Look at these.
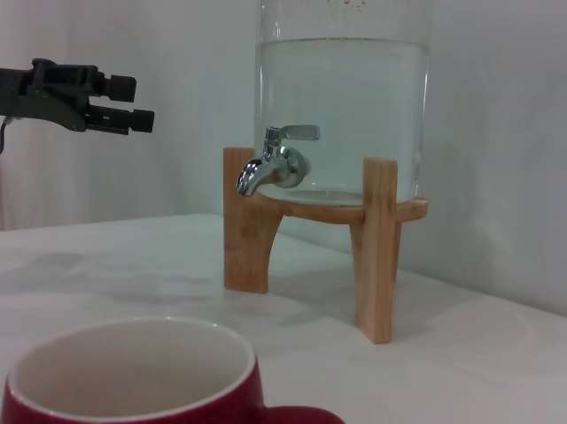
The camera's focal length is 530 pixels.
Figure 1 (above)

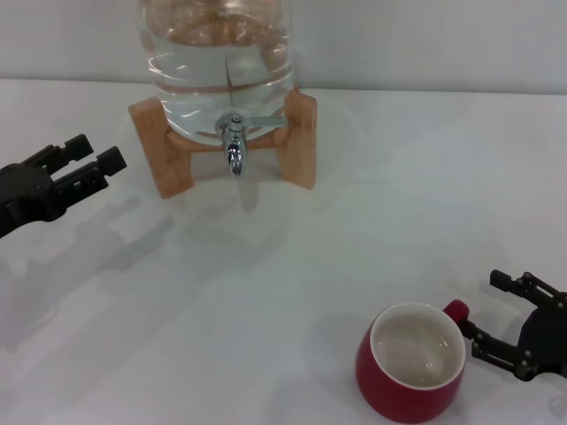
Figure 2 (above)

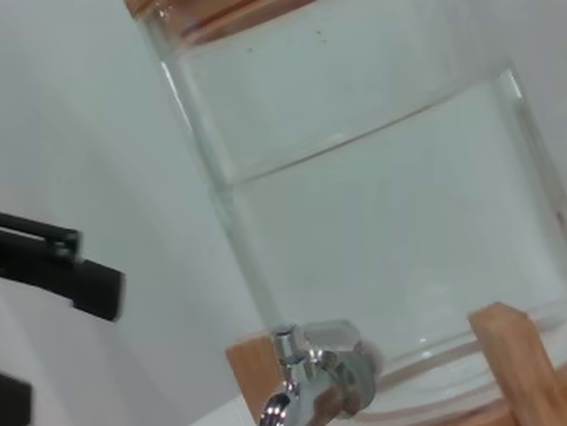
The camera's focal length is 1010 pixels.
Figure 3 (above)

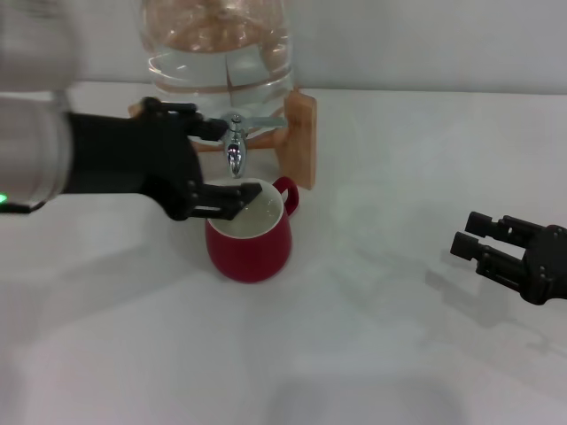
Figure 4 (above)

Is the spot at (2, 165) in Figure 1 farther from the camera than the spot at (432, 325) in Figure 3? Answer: yep
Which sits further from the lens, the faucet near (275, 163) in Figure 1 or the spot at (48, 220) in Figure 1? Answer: the spot at (48, 220) in Figure 1
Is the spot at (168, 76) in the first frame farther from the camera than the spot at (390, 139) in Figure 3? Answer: yep
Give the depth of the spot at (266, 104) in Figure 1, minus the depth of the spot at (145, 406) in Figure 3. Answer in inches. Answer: -26.4 inches
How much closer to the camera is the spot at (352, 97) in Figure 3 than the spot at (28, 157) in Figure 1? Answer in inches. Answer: 37.8 inches
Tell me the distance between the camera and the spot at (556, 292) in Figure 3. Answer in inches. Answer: 16.6 inches
